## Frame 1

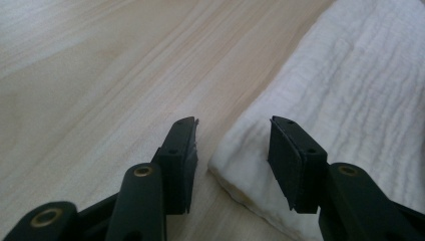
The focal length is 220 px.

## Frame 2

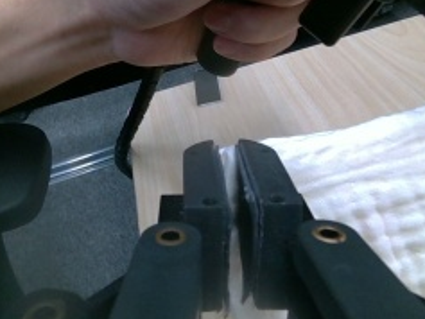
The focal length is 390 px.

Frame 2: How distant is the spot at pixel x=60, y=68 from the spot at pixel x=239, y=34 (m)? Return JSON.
{"value_m": 0.106}

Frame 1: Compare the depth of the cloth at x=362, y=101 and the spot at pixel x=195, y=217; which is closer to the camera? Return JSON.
{"value": "spot at pixel x=195, y=217"}

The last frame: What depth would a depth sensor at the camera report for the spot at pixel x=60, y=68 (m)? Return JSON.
{"value_m": 0.216}

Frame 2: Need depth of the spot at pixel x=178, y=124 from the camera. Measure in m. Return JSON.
{"value_m": 0.318}

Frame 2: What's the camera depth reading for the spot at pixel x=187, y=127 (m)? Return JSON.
{"value_m": 0.312}

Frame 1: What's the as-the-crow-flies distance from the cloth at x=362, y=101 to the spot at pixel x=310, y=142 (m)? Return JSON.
{"value_m": 0.097}

